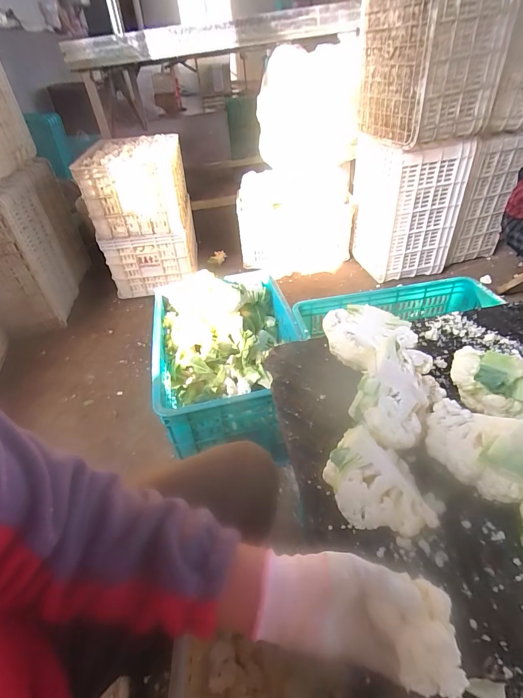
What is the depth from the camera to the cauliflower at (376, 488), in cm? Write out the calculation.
Edges: (348, 430), (436, 527)
Physical span across the line of sight ≈ 15.2 cm
Span in pixels = √((436 − 348)² + (527 − 430)²) = 131 px
Focal length ≈ 350 px
Distance from the camera = focal length × physical span / span in pixels = 350 × 15.2 / 131 = 40.6 cm
